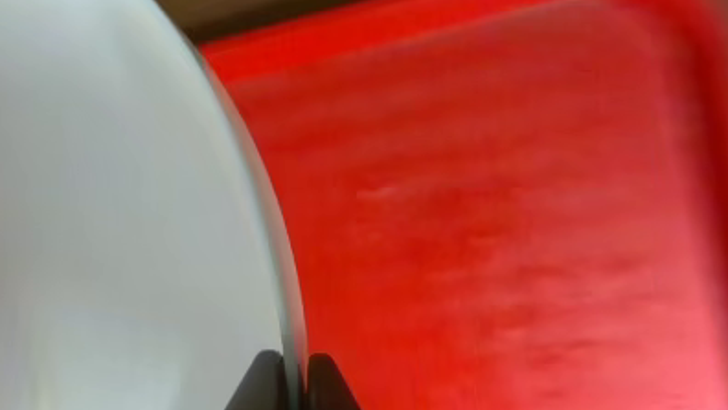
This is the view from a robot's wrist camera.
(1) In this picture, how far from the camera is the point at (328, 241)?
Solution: Around 25.1 cm.
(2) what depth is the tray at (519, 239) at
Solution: Around 24.6 cm.
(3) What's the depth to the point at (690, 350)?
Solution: Around 24.8 cm.
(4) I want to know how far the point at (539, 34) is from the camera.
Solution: Around 23.2 cm.
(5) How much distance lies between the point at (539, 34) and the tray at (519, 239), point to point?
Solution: Around 8.0 cm.
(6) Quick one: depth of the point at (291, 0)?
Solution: Around 23.7 cm.
